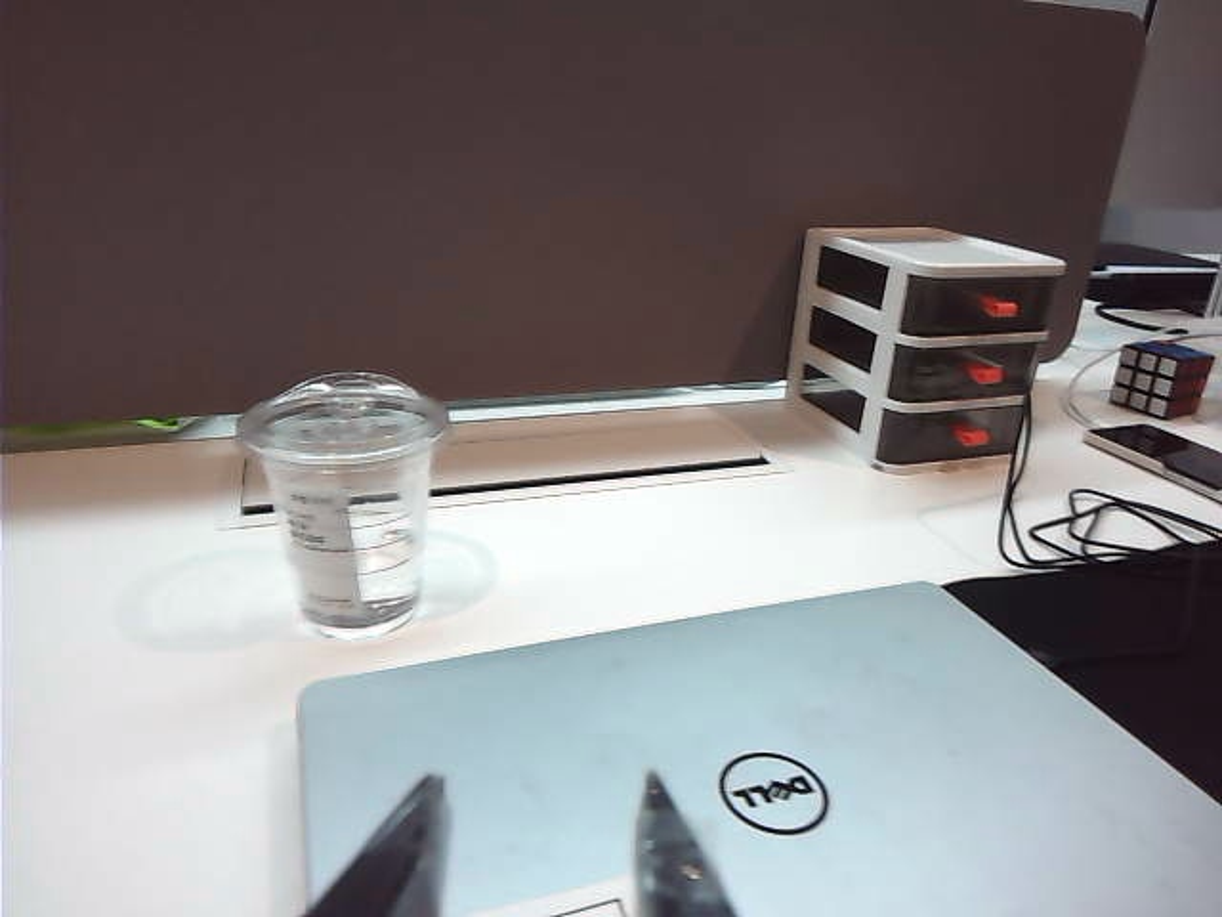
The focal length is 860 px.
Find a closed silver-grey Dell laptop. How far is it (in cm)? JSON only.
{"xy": [802, 747], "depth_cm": 34.0}
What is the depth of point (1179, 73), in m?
1.09
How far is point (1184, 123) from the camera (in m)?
1.12
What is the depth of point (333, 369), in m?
0.65
